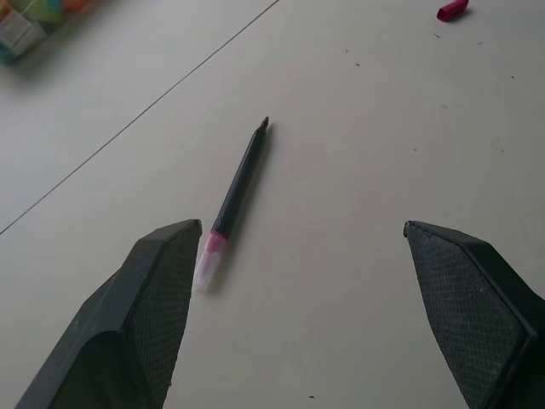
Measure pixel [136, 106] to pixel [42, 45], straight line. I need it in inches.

5.8 in

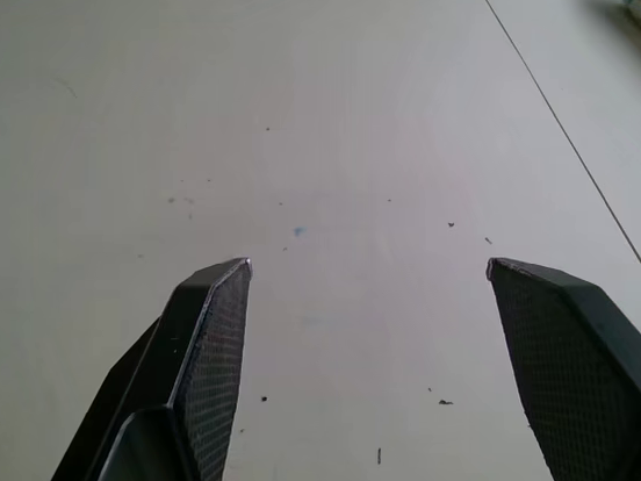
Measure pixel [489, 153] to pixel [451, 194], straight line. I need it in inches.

1.8 in

